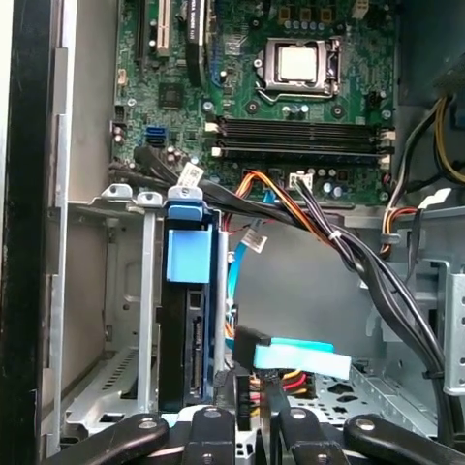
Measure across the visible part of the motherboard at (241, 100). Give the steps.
Physical span ≈ 24.4 cm
Endpoints: (116, 99), (394, 103)
Span in the image = sqrt((394 - 116)^2 + (103 - 99)^2) = 278 px
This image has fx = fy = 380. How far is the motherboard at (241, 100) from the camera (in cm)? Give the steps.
Depth = focal length * physical span / span in the image = 380 * 24.4 / 278 = 33.4 cm
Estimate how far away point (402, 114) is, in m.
0.347
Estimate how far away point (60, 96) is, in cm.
17.9
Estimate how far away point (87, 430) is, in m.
0.188
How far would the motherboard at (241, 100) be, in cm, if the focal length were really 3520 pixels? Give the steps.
Depth = focal length * physical span / span in the image = 3520 * 24.4 / 278 = 308.9 cm
